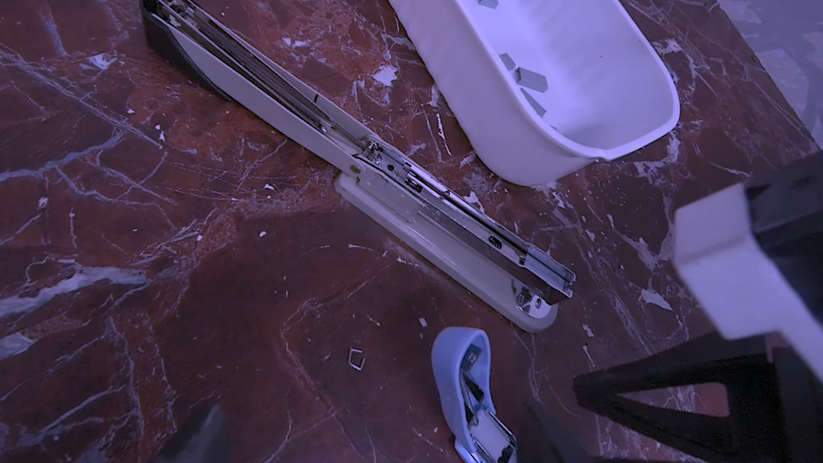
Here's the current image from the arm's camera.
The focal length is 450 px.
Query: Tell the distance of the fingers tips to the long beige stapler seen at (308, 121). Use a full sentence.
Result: Right now, the long beige stapler seen at (308, 121) is 0.176 metres from the gripper tips.
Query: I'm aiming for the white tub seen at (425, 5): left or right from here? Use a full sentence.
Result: Measured against the claw, the white tub seen at (425, 5) lies right.
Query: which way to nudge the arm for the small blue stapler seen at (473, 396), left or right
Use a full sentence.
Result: The lateral correction needed for the small blue stapler seen at (473, 396) is to the right.
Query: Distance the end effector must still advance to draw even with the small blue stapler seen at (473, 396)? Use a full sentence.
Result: Projected onto the approach axis, the distance from the fingertips to the small blue stapler seen at (473, 396) comes to 0.086 metres.
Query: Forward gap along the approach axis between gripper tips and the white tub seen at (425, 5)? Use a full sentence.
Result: The gripper's remaining advance to be level with the white tub seen at (425, 5) is 0.257 metres.
